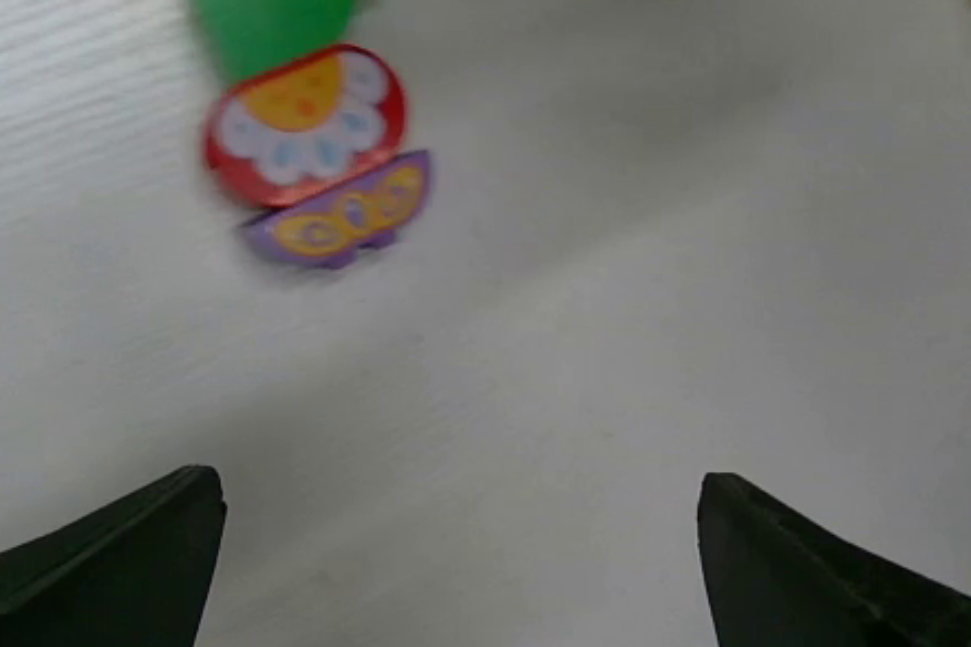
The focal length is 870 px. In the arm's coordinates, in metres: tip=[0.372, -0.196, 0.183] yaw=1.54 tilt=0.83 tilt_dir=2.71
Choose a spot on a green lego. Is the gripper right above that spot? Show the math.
Green lego: at (270, 9)
Spot straight below the gripper: (283, 380)
Offset right in the image ~ -0.008 m
Offset up in the image ~ 0.114 m
Image right, in the arm's axes = (cos(yaw), sin(yaw)) = (cos(1.54), sin(1.54)) = (0.031, 1.000)
Image up, in the arm's axes = (-sin(yaw), cos(yaw)) = (-1.000, 0.031)
Move = offset right * image right + offset up * image up = -0.008 * (0.031, 1.000) + 0.114 * (-1.000, 0.031) = (-0.114, -0.004) m
New position = tip + move = (0.372, -0.196) + (-0.114, -0.004) = (0.258, -0.200) m
Length of the move = sqrt((-0.114)**2 + (-0.004)**2) = 0.114 m
Lined up (within 0.02 m)? 0.114 >= 0.02, so no
